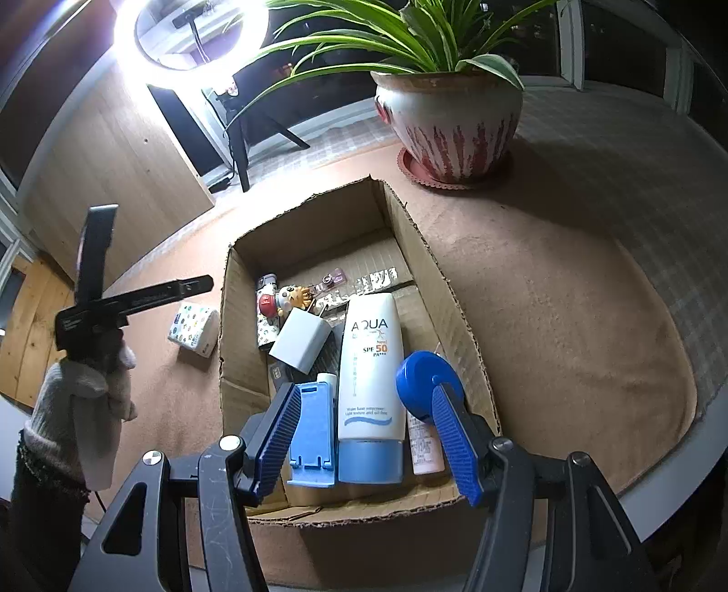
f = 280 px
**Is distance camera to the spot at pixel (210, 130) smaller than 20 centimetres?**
no

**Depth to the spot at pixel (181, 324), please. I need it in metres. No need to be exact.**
Approximately 0.29 metres.

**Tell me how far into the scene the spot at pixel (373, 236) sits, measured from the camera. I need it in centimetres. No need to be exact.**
Approximately 28 centimetres.

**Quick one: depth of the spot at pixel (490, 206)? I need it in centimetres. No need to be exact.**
Maybe 27 centimetres.

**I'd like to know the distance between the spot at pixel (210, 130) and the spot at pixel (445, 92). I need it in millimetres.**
About 479 millimetres, straight-line.

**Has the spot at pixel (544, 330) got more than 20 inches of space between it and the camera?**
no

